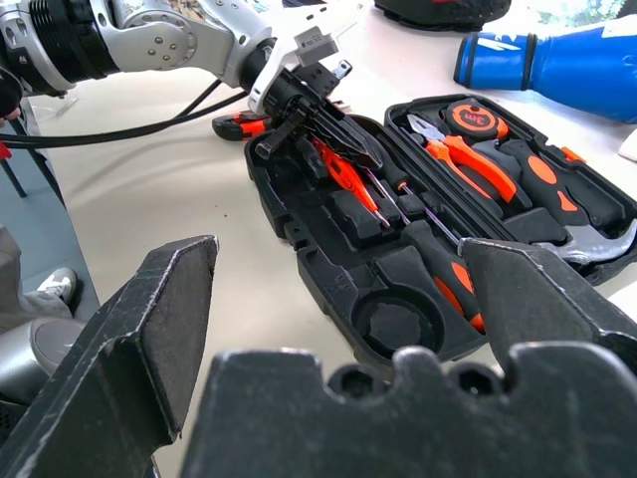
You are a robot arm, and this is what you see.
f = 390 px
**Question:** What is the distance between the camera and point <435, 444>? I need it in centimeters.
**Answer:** ~4.0 centimeters.

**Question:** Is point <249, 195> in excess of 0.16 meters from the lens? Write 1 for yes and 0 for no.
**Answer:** 1

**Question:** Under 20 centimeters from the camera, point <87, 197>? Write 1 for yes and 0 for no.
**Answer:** 0

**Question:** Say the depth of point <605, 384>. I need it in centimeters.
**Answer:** ~4.6 centimeters.

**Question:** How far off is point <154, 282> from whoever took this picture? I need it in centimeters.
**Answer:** ~6.7 centimeters.

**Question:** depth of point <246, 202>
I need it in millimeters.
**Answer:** ~325 millimeters.

